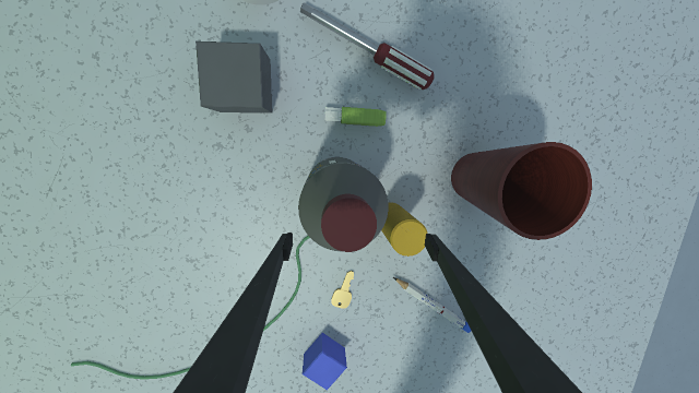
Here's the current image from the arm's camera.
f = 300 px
1. Distance of the cylinder @ (404,230) from the lens (inches)? A rough figure will do.
9 in
2. Quick one: the plug @ (356,116) or the pencil @ (434,305), which is farther out from the camera?
The pencil
3. Estimate the camera's range to the screwdriver @ (380,54). Measure in inches. A rough figure will do.
10 in
4. How much distance lies between the cup @ (529,188) and the cube @ (234,76), point to point (inches)? A rough figure will do.
10 in
5. I'd like the distance from the camera to the cup @ (529,188). Measure in inches. A rough figure will do.
10 in
6. What's the straight distance from the bottle @ (346,211) over to the pencil @ (434,305) (inches)? A rough figure will do.
8 in
